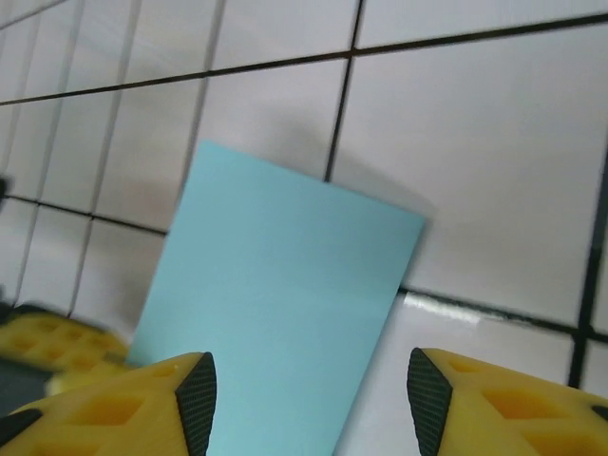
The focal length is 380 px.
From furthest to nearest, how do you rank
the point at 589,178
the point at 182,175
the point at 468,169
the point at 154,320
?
the point at 182,175, the point at 154,320, the point at 468,169, the point at 589,178

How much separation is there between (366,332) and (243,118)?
0.426 ft

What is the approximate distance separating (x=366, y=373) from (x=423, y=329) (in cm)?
3.0

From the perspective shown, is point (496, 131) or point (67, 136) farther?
point (67, 136)

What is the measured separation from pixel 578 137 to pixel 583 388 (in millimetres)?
77

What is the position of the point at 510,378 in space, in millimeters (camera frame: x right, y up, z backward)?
(40, -28, -72)

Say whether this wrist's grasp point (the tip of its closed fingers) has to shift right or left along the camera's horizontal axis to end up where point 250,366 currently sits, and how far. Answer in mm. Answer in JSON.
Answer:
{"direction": "left", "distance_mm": 24}

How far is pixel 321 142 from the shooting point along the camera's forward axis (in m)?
0.174

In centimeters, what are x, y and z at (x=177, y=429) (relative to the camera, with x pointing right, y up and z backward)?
(-2.4, -3.7, -6.9)

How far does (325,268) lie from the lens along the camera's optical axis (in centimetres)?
15.2

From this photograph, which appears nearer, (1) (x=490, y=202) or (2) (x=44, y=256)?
(1) (x=490, y=202)

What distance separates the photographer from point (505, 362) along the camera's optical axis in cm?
12.2

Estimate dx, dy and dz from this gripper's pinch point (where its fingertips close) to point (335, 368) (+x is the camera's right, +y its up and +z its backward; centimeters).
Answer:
(1.1, -2.0, -5.7)

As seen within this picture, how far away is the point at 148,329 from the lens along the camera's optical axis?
0.517 ft

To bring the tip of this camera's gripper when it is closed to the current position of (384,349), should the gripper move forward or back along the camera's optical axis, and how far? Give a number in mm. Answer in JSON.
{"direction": "forward", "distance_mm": 52}

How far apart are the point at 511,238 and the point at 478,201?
0.017m

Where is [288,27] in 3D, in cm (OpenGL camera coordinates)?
(-0.8, 10.7, -19.5)

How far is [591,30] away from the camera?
0.121 meters

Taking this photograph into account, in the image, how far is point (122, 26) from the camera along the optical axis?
29.5 centimetres

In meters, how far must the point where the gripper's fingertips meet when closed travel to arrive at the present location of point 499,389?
0.042

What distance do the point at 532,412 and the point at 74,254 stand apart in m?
0.311

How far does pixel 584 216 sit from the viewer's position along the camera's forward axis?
0.115 meters

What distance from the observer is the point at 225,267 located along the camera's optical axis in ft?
0.512

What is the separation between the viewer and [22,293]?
330mm

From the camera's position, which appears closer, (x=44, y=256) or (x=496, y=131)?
(x=496, y=131)

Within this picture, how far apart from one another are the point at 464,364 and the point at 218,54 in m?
0.214

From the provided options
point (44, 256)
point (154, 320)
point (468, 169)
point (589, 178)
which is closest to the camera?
point (589, 178)
